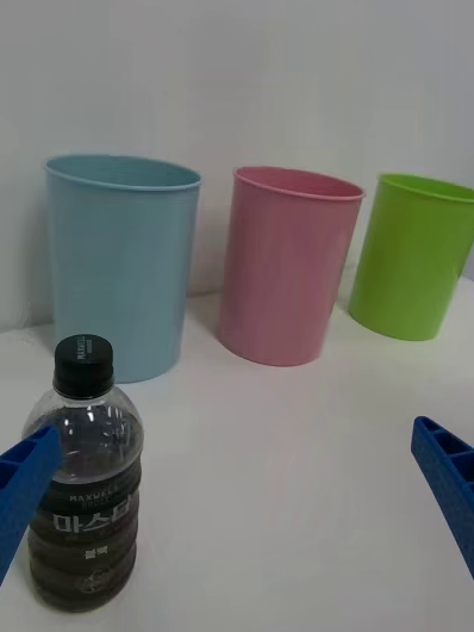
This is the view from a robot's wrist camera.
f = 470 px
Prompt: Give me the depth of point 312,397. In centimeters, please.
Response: 55.2

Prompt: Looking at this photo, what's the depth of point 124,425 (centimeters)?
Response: 26.6

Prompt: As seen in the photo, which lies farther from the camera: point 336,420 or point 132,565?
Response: point 336,420

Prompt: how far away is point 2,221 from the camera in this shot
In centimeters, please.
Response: 53.7

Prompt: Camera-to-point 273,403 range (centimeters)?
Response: 53.3

